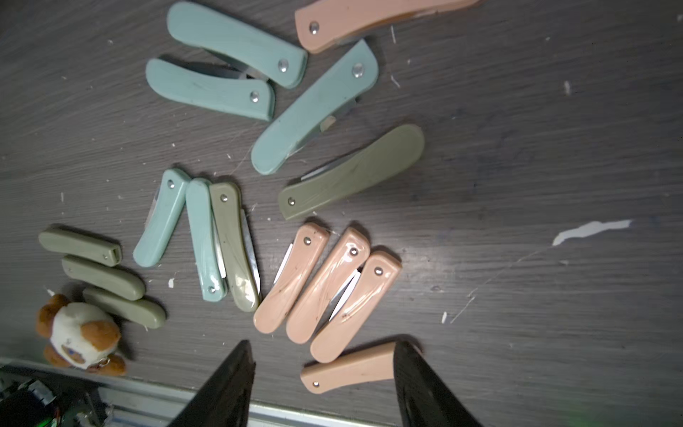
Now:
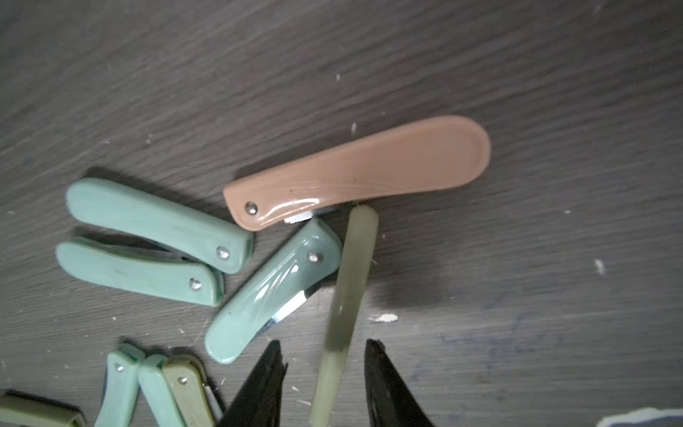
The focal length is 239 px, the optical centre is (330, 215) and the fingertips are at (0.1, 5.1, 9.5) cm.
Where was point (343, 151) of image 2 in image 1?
out of view
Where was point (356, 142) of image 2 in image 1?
out of view
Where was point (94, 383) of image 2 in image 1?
[139, 213]
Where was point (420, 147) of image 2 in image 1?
out of view
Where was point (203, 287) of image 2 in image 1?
[260, 101]
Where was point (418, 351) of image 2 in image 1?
[420, 170]
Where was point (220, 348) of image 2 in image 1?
[264, 160]
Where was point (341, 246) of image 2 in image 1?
[378, 65]
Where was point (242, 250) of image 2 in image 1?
[300, 64]
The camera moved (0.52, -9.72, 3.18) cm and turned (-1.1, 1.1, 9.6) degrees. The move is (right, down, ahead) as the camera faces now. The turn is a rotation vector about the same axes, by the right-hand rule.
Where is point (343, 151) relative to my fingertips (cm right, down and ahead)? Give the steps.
Same point in image 1: out of view, so can't triangulate
Estimated depth ≈ 8.8 cm
Right of the camera = (x - centre x) × depth / focal length = (343 - 330) × 8.8 / 239 = 0.5 cm
Down from the camera = (y - centre y) × depth / focal length = (151 - 215) × 8.8 / 239 = -2.4 cm
Offset = (right, down, depth) - fingertips = (0.5, -2.4, 8.8) - (0.1, 5.1, 9.5) = (0.4, -7.5, -0.7) cm
Would the fingertips close on that exact spot? no
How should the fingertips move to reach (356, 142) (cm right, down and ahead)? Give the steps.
Same point in image 1: out of view, so can't triangulate
Estimated depth ≈ 8.6 cm
Right of the camera ≈ 0.9 cm
Down from the camera ≈ -2.4 cm
Offset = (right, down, depth) - fingertips = (0.9, -2.4, 8.6) - (0.1, 5.1, 9.5) = (0.8, -7.5, -0.9) cm
Would the fingertips close on that exact spot? no
